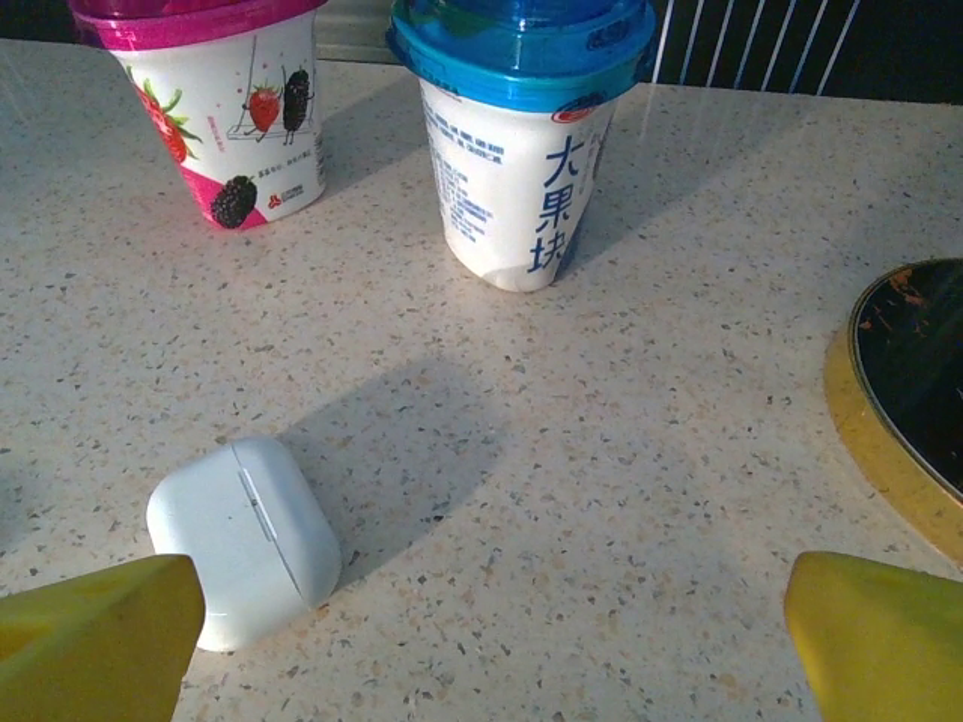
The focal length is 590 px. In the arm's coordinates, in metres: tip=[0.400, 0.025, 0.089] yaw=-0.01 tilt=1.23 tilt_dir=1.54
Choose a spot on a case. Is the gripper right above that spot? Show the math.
Case: at (241, 534)
Going straight down, the gripper lands at: (482, 715)
Gap right in the picture ≈ -0.066 m
Gap up in the picture ≈ 0.037 m
Picture right, in the arm's axes = (cos(yaw), sin(yaw)) = (cos(-0.01), sin(-0.01)) = (1.000, -0.010)
Picture up, in the arm's axes = (-sin(yaw), cos(yaw)) = (0.010, 1.000)
Move = gap right × picture right + gap up × picture up = -0.066 × (1.000, -0.010) + 0.037 × (0.010, 1.000) = (-0.066, 0.038) m
New position = tip + move = (0.400, 0.025) + (-0.066, 0.038) = (0.334, 0.063) m
Distance to move = √((-0.066)² + 0.038²) = 0.076 m
Lined up (within 0.02 m)? 0.076 ≥ 0.02, so no
